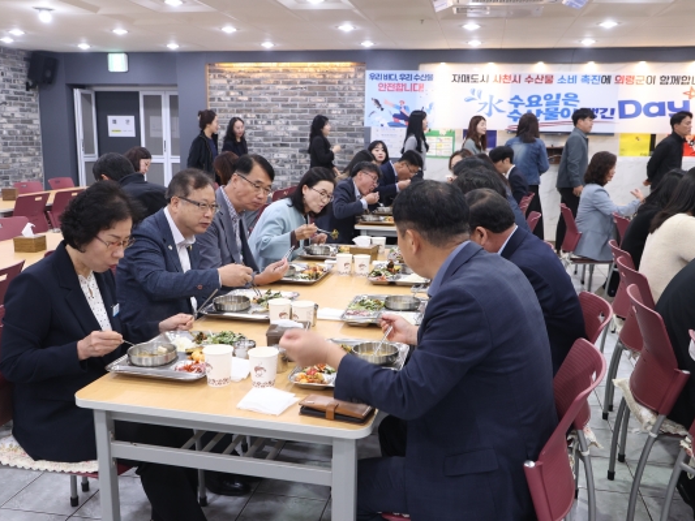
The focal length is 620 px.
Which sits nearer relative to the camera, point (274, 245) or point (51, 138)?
point (274, 245)

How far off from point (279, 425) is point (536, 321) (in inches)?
28.5

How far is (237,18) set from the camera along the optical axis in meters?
6.91

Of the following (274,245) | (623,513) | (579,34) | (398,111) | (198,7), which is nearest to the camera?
(623,513)

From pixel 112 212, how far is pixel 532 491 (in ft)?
4.95

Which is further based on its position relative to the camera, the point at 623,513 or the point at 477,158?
the point at 477,158

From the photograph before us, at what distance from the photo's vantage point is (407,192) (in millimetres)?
1731

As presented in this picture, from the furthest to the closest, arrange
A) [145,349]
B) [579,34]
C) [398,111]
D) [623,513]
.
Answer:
[398,111] > [579,34] > [623,513] > [145,349]

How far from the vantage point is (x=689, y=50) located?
8.38 meters

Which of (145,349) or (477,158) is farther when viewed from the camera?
(477,158)

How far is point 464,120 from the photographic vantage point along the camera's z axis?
29.7 ft

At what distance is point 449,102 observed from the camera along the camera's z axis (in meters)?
9.04

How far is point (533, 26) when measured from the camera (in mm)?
7019

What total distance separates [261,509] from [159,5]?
18.1 feet

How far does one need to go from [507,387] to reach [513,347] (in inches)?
4.1

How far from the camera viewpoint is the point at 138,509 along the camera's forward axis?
2.52 m

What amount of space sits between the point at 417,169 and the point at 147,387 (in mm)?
5178

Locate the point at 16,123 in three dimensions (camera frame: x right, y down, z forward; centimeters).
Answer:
(-543, -226, 1017)

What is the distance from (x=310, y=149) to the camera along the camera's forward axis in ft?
25.7

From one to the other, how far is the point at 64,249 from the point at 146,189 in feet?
7.28

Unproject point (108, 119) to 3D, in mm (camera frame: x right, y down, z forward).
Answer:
(-4238, -2513, 11002)

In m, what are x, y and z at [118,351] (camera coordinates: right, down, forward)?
(-0.82, 0.32, 2.21)

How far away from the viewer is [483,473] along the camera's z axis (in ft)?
5.06
